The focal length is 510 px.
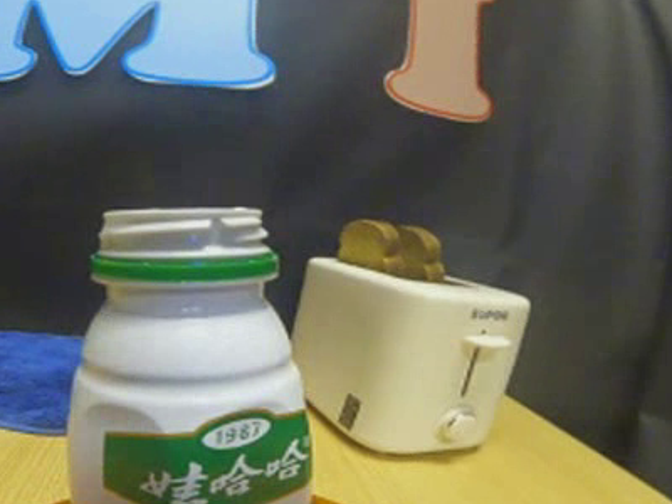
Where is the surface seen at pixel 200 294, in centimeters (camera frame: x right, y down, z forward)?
(-2.7, 1.0, 9.8)

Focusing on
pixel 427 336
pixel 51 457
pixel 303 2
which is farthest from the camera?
pixel 303 2

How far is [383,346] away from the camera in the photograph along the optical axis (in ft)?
1.213

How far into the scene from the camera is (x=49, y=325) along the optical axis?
45.5 centimetres

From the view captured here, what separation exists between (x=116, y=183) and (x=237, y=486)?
43.2 cm

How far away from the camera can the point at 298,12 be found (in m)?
0.490

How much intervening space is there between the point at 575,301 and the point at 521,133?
0.833ft

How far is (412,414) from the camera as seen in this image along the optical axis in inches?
14.18

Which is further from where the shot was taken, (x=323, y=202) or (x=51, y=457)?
(x=323, y=202)

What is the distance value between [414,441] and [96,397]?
32.1 cm

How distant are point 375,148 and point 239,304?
465 mm

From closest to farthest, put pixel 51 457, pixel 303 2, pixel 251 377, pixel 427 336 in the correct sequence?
pixel 251 377 < pixel 51 457 < pixel 427 336 < pixel 303 2

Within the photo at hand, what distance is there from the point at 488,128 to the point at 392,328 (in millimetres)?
356

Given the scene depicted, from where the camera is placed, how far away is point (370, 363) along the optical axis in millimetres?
380

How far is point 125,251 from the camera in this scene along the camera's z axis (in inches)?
3.82

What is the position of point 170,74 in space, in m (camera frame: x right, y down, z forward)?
(-0.145, -0.206, 0.459)

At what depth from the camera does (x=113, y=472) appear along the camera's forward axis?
8.8 centimetres

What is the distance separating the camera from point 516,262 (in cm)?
61.3

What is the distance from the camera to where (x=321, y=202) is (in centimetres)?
53.1

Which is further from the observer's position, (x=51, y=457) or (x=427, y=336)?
(x=427, y=336)

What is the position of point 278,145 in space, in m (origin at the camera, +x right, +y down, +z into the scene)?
(-0.052, -0.123, 0.507)

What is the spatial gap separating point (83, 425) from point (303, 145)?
456mm
